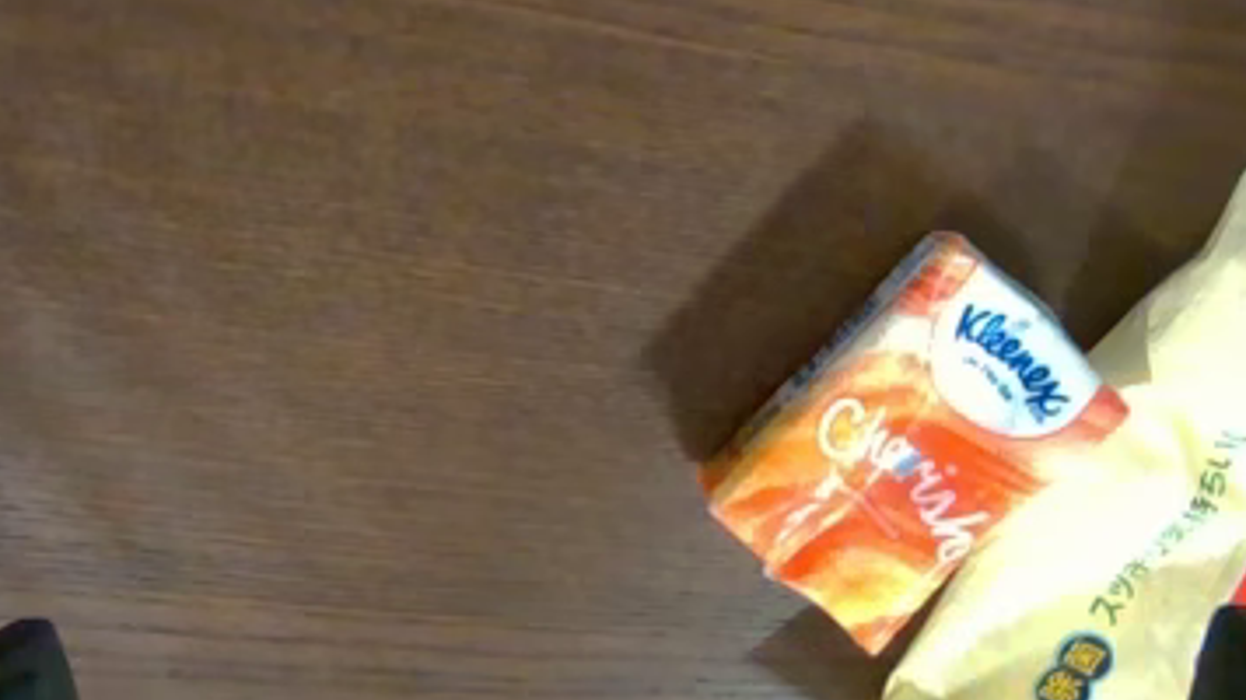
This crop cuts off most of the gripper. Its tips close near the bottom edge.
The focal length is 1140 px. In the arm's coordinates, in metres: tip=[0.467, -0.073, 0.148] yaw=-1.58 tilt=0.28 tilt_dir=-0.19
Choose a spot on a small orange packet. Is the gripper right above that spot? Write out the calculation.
Small orange packet: pixel (876, 467)
Spot straight below the gripper: (603, 301)
Offset right in the picture: about 0.054 m
Offset up in the picture: about -0.028 m
Picture right, in the arm's axes = (cos(yaw), sin(yaw)) = (cos(-1.58), sin(-1.58)) = (-0.009, -1.000)
Picture up, in the arm's axes = (-sin(yaw), cos(yaw)) = (1.000, -0.009)
Move = offset right * picture right + offset up * picture up = 0.054 * (-0.009, -1.000) + (-0.028) * (1.000, -0.009) = (-0.028, -0.054) m
Goal = tip + move = (0.467, -0.073) + (-0.028, -0.054) = (0.439, -0.127) m
Distance to move = sqrt((-0.028)^2 + (-0.054)^2) = 0.061 m
Lined up (within 0.02 m)? 0.061 >= 0.02, so no
